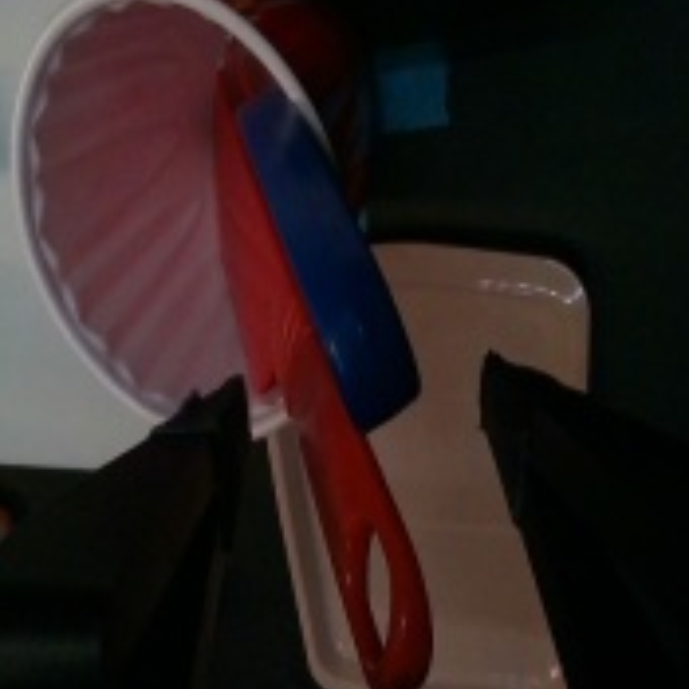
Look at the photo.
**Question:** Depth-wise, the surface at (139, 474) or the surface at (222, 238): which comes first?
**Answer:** The surface at (139, 474).

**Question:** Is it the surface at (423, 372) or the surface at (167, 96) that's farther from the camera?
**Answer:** The surface at (423, 372).

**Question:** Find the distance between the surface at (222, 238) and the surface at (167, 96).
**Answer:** 0.042 m.

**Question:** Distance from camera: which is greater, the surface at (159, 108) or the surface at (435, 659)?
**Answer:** The surface at (435, 659).

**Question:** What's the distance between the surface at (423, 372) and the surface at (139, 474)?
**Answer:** 0.198 m.

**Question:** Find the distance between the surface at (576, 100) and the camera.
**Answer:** 0.225 m.

